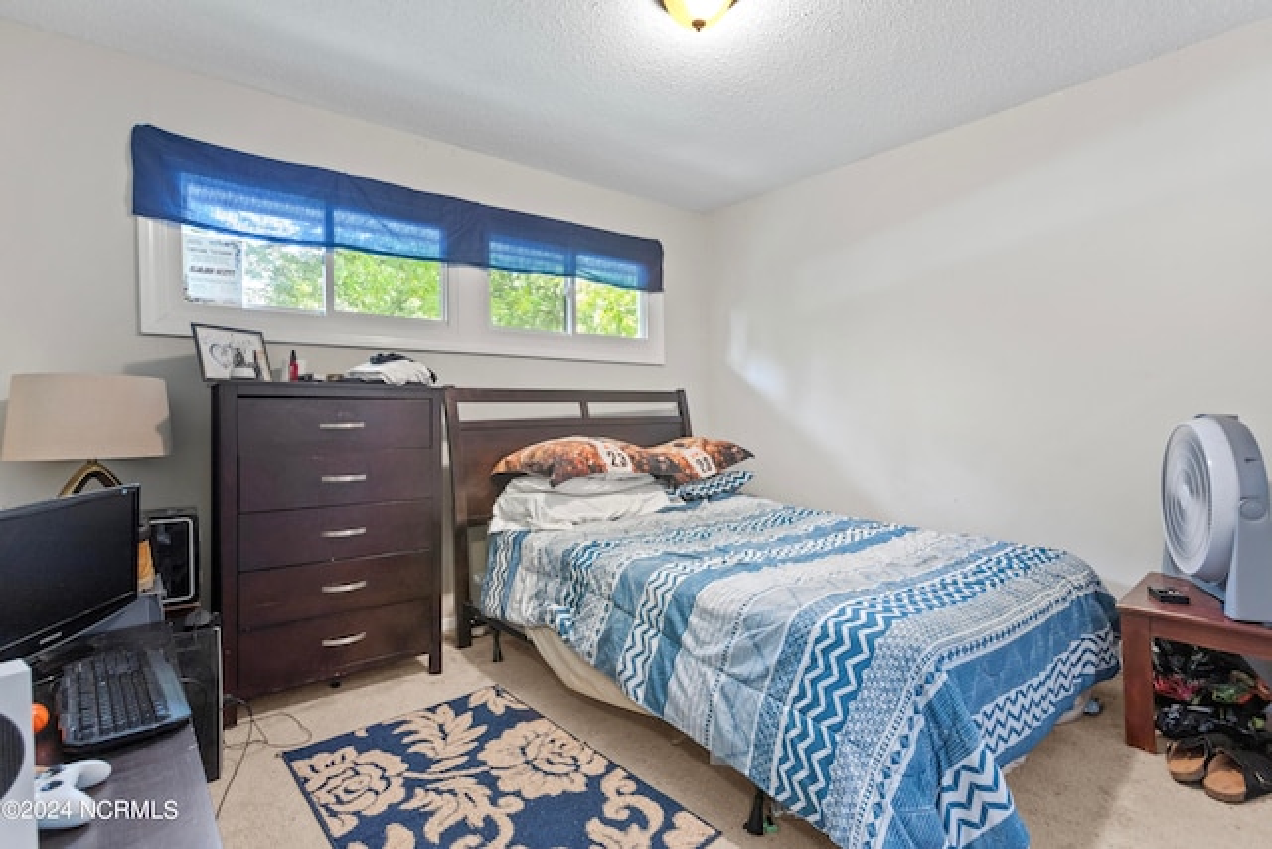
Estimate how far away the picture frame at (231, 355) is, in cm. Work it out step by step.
Endpoints: (195, 351), (267, 351)
Physical span ≈ 26.9 cm
Span in pixels = 267 - 195 = 72 px
Focal length ≈ 630 px
Depth = focal length * physical span / span in pixels = 630 * 26.9 / 72 = 235.4 cm
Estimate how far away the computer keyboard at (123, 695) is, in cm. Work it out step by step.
Endpoints: (57, 721), (183, 685)
Physical span ≈ 23.0 cm
Span in pixels = sqrt((183 - 57)^2 + (721 - 685)^2) = 131 px
Depth = focal length * physical span / span in pixels = 630 * 23.0 / 131 = 110.6 cm
